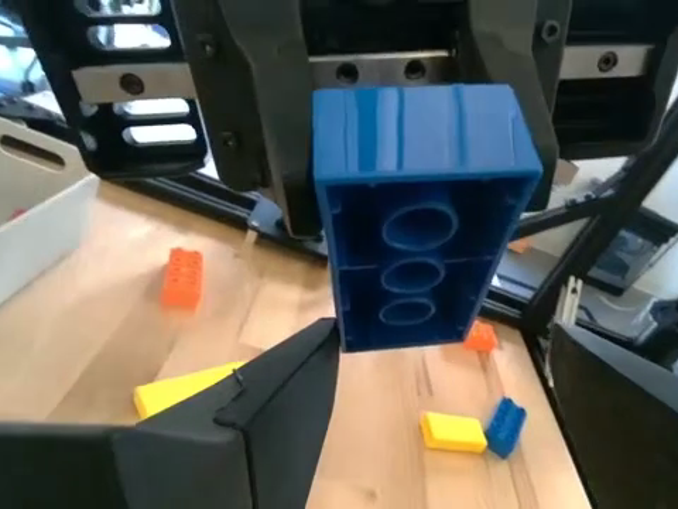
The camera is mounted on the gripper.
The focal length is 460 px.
If a banner gradually covered the image from the top down, which of the blue block at (428,170) or the yellow block at (454,433) would be hidden first?
[A] the yellow block [B] the blue block
=> [B]
A graduated filter darkens the photo progressively toward its bottom edge. Which of the blue block at (428,170) or the yellow block at (454,433) gets darkened more?
[A] the blue block [B] the yellow block
=> [B]
Pick false or true: in the wrist camera view, the gripper is to the right of the yellow block at (454,433).
[A] true [B] false
=> [B]
